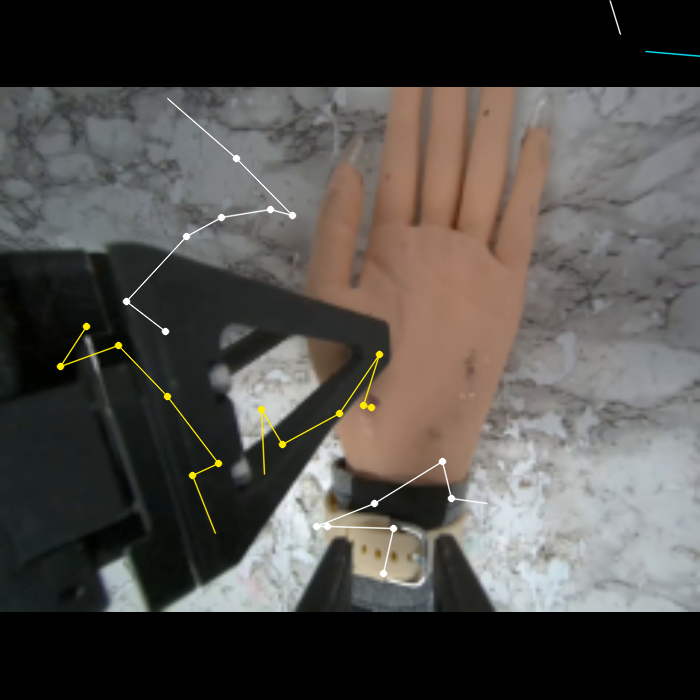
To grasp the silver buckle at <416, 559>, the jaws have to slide right.
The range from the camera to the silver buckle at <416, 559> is 11.4cm.
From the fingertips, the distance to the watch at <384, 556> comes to 2.3cm.
